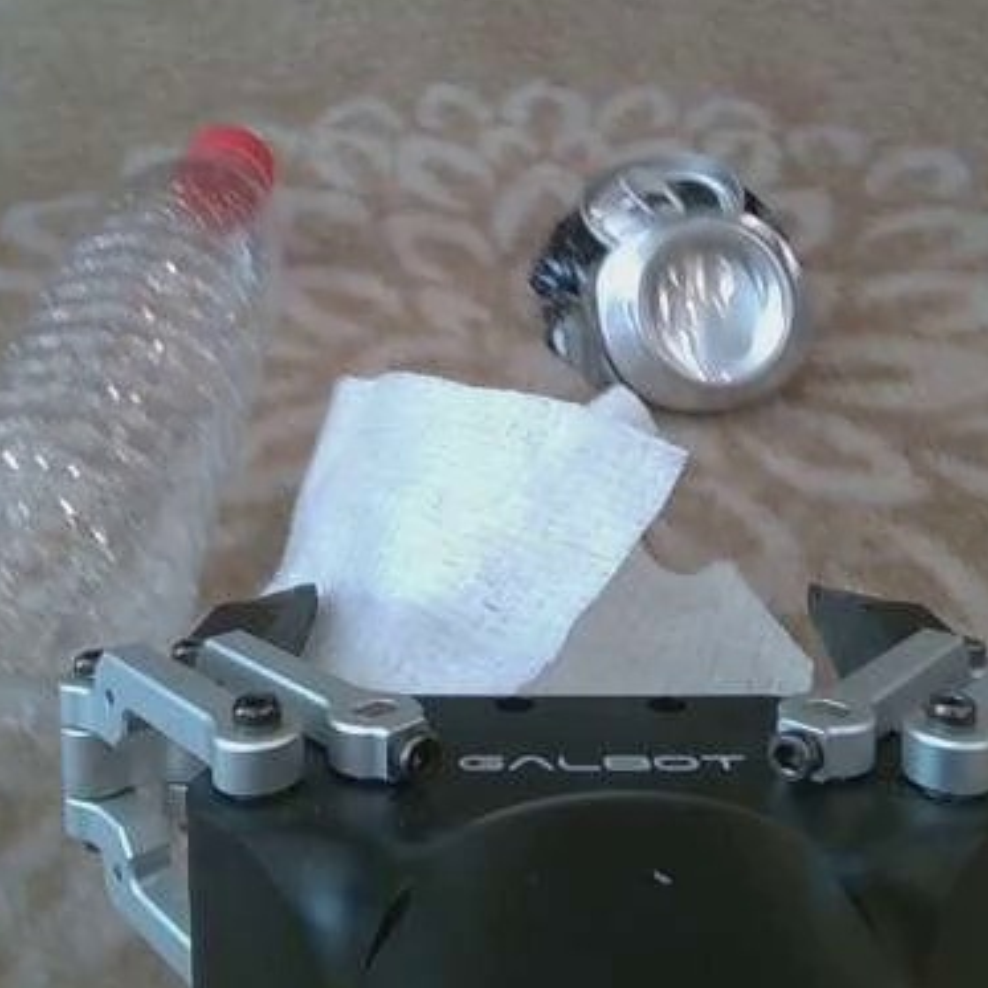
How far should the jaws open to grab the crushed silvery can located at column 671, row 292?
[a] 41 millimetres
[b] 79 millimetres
b
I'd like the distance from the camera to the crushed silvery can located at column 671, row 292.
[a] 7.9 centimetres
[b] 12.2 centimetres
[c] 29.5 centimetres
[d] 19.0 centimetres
c
